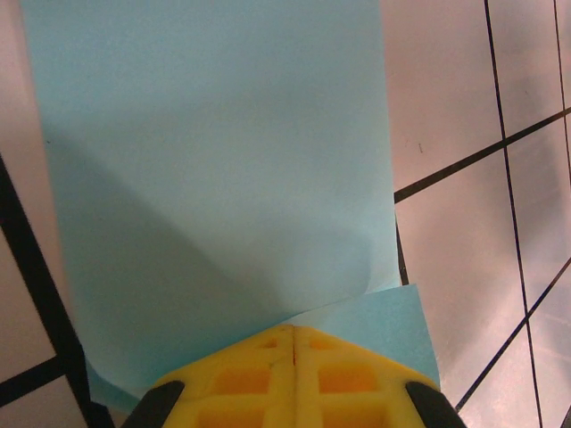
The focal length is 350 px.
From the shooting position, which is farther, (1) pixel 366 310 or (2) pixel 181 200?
(1) pixel 366 310

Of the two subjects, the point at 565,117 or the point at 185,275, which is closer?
the point at 185,275

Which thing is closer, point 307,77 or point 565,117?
point 307,77

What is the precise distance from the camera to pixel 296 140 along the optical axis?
0.319 feet

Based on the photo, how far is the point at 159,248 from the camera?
2.97 inches

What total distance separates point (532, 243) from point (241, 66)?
20.0cm

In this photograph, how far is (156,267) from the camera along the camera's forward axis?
0.246 ft

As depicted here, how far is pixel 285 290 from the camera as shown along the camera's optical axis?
3.76 inches

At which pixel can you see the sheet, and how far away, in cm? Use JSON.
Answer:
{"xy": [214, 161], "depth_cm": 8.3}

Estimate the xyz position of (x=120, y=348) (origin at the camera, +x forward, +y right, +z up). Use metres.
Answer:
(0.071, -0.033, -0.027)

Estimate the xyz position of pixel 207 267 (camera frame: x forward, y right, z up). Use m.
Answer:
(0.082, -0.018, -0.012)

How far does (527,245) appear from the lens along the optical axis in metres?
0.198

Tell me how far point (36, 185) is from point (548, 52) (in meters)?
0.274

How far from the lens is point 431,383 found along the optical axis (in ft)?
0.211

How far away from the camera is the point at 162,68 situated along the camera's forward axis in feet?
0.247

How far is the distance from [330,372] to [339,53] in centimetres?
8.9

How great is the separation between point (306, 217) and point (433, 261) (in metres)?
0.068

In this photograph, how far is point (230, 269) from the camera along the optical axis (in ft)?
0.281
